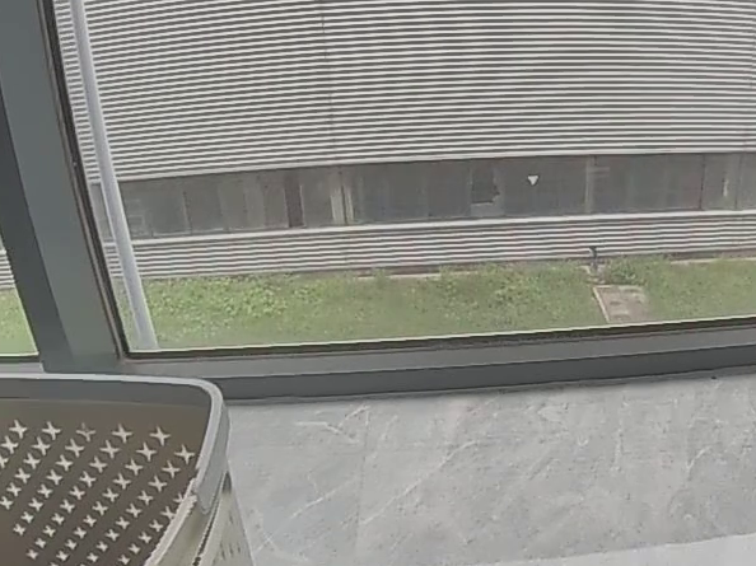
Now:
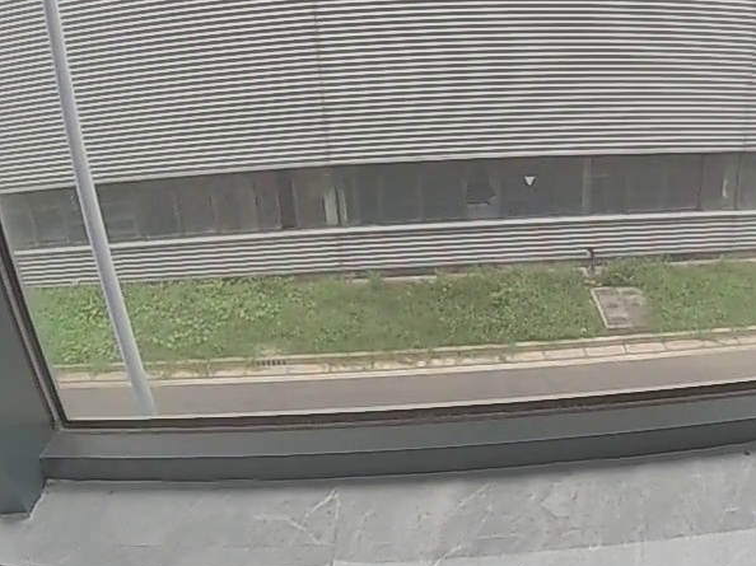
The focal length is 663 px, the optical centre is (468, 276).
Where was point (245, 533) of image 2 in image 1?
[288, 437]
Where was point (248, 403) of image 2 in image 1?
[289, 335]
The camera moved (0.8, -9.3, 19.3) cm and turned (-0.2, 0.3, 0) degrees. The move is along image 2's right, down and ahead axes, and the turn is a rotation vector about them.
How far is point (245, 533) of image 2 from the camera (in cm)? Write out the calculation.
In image 1: (288, 437)
Lens distortion: too large to triangulate
Depth by eye: about 83.8 cm
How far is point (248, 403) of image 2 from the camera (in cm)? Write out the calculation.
In image 1: (289, 335)
Lens distortion: too large to triangulate
Depth by eye: about 97.3 cm
